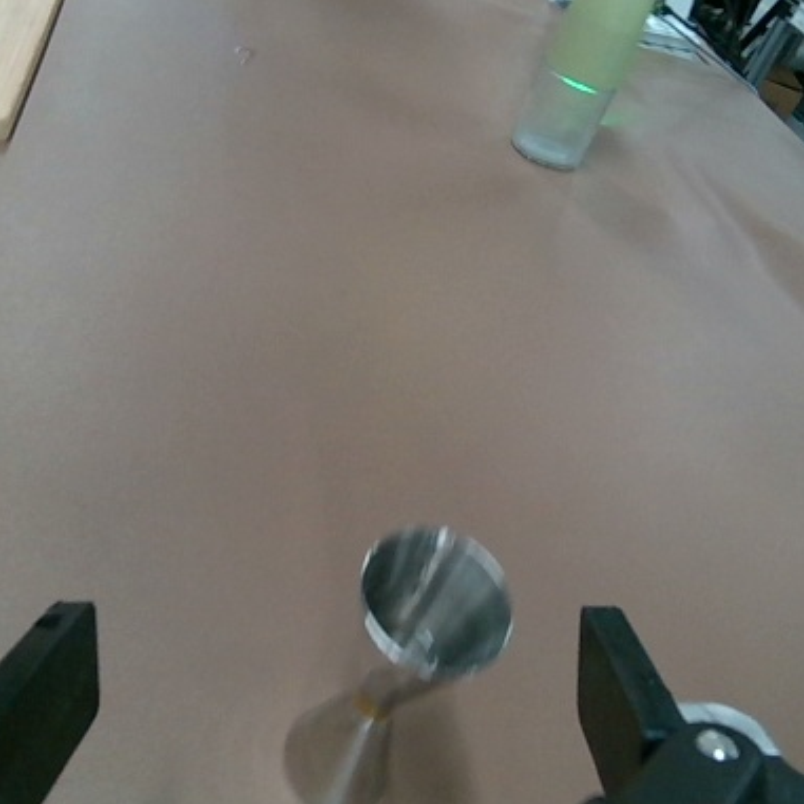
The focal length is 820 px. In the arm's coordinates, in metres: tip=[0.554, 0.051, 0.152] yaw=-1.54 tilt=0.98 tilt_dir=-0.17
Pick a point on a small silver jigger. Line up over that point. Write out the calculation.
Small silver jigger: at (420, 648)
Where the gripper would land: below the picture
Offset right in the picture: about 0.050 m
Offset up in the picture: about 0.050 m
Picture right, in the arm's axes = (cos(yaw), sin(yaw)) = (cos(-1.54), sin(-1.54)) = (0.031, -1.000)
Picture up, in the arm's axes = (-sin(yaw), cos(yaw)) = (1.000, 0.031)
Move = offset right * picture right + offset up * picture up = 0.050 * (0.031, -1.000) + 0.050 * (1.000, 0.031) = (0.052, -0.048) m
Goal = tip + move = (0.554, 0.051) + (0.052, -0.048) = (0.606, 0.003) m
Length of the move = sqrt(0.052^2 + (-0.048)^2) = 0.071 m
Lined up before moving (within 0.02 m)? 0.071 >= 0.02, so no
